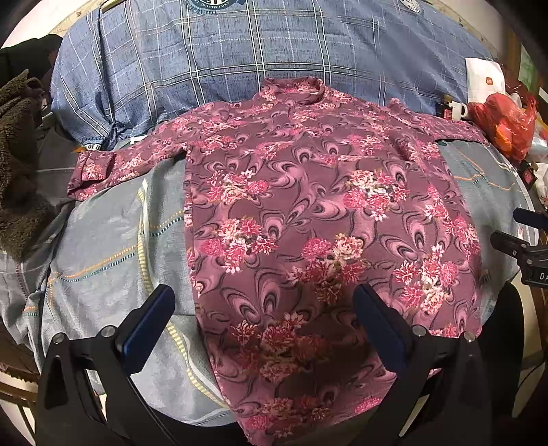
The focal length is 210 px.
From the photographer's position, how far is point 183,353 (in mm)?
131

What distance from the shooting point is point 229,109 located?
1.166ft

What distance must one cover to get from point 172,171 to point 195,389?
0.250 m

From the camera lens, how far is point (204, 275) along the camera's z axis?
16.0 cm

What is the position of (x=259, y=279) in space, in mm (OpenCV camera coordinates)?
(-7, 40, 155)

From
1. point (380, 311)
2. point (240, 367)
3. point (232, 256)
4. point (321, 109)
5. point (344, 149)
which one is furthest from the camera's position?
point (321, 109)

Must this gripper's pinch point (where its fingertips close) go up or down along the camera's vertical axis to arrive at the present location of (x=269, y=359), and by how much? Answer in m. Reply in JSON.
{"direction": "down", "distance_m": 0.061}

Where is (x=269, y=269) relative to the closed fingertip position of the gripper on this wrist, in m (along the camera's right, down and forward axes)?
(0.001, -0.002, 0.027)

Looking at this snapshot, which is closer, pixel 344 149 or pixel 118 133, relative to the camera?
pixel 344 149

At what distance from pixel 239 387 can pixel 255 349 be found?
3.3 cm

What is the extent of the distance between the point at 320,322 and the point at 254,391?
72mm

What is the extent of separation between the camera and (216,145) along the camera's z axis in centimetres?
25.6

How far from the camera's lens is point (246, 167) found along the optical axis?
0.222m

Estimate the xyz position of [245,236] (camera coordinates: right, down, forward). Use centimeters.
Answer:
(-1.9, 0.8, 17.4)

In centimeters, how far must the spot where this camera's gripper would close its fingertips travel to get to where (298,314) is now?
3.8

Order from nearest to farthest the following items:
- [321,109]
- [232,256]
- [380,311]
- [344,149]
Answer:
[380,311] < [232,256] < [344,149] < [321,109]

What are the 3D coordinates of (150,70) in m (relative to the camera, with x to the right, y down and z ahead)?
(-0.266, -0.353, 0.323)

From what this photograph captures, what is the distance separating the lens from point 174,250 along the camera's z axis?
0.182 meters

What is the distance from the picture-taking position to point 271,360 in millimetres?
130

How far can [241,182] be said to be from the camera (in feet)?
0.687

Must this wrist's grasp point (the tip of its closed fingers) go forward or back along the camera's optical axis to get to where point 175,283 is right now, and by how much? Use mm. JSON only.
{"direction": "forward", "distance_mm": 33}

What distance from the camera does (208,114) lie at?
339 millimetres

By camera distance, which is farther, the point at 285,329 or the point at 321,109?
the point at 321,109

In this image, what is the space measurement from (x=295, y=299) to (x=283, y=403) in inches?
3.28

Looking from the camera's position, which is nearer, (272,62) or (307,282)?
(307,282)

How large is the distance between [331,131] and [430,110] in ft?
1.418
